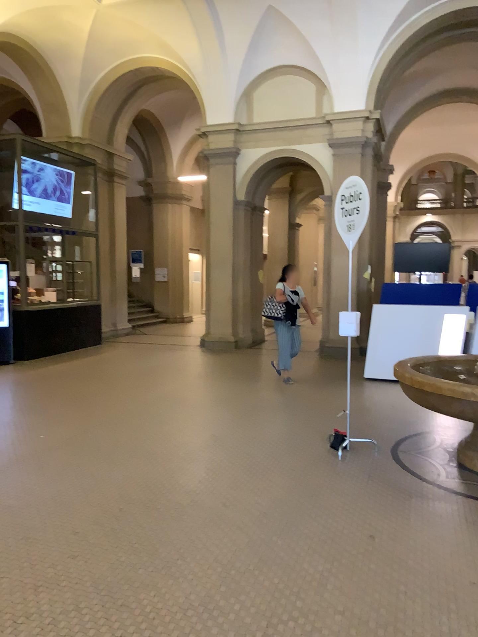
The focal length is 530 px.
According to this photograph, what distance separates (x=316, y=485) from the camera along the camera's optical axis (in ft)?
12.9

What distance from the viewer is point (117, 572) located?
9.16 ft

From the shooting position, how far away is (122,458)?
14.6 ft

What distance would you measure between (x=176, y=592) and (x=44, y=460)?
2150 millimetres

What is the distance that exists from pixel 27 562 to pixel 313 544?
5.25ft

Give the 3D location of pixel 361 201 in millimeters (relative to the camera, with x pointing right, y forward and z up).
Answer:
(1069, 4598, 956)

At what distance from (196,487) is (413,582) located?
5.45ft

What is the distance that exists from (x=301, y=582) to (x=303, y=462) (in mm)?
1654

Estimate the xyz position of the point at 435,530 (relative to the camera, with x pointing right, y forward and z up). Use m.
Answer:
(1.23, 3.28, -1.36)

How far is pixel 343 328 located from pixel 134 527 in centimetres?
239

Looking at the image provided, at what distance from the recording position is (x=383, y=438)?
15.9 ft

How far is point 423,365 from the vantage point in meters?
4.37

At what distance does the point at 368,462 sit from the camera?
4.34 m

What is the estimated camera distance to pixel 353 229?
4.65 m

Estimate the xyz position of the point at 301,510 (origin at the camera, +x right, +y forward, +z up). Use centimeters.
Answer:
(42, 352, -132)

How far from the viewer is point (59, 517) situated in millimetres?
3387

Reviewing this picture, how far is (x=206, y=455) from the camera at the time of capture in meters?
4.53
